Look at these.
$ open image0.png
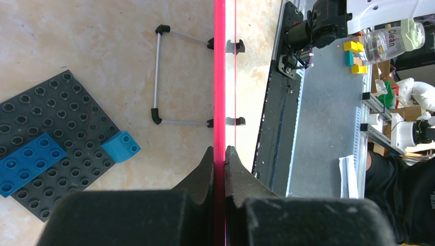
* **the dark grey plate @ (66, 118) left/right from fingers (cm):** 18.5 to the left
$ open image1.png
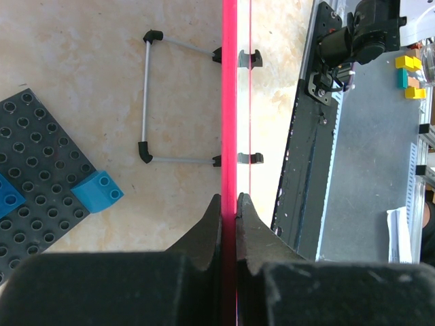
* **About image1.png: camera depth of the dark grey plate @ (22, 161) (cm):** 26.1
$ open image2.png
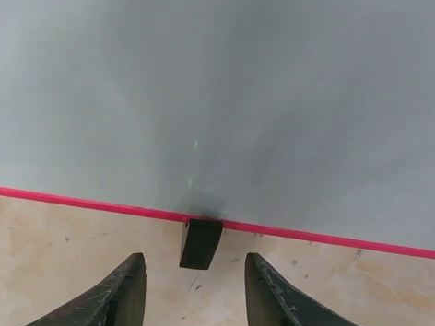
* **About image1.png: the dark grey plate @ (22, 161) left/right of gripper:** left
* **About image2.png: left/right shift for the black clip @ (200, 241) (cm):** 0.1 to the right
